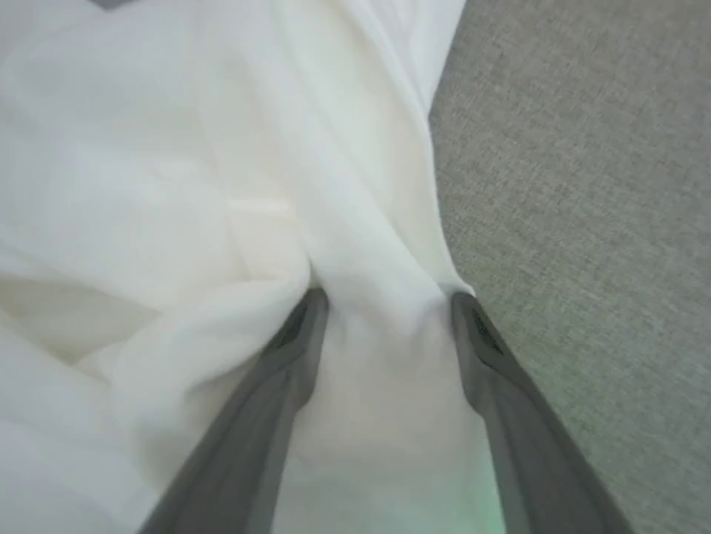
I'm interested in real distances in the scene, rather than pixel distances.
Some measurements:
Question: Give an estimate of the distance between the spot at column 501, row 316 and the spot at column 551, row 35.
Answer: 7.6 cm

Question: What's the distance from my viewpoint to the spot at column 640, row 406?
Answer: 8.4 cm

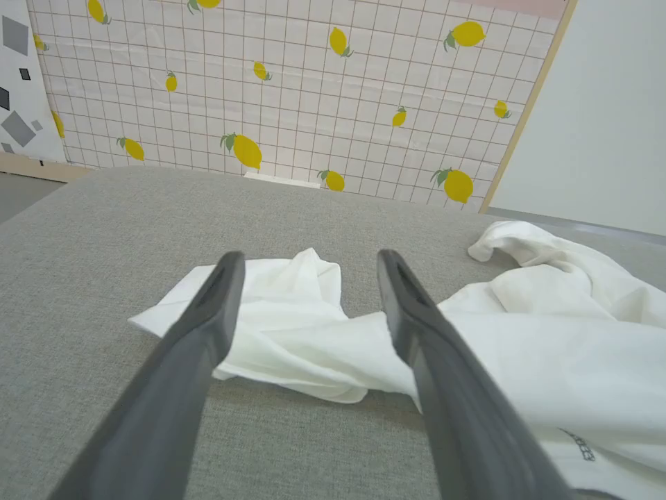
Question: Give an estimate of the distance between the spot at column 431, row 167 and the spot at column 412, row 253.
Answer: 66.0 cm

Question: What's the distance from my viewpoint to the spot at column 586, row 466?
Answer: 19.4 cm

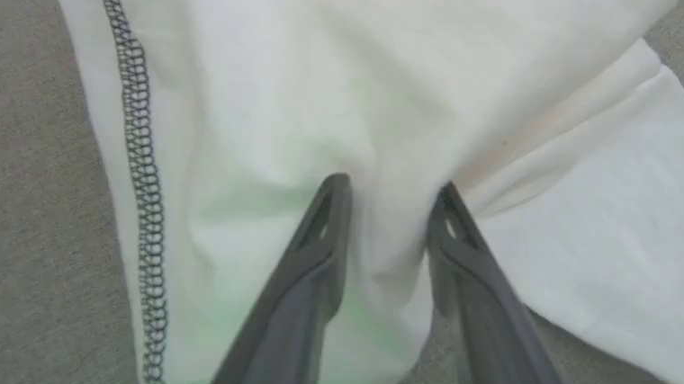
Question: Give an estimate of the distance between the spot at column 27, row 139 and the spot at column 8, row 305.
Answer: 5.6 cm

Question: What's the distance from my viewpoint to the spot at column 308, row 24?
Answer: 14.3 cm

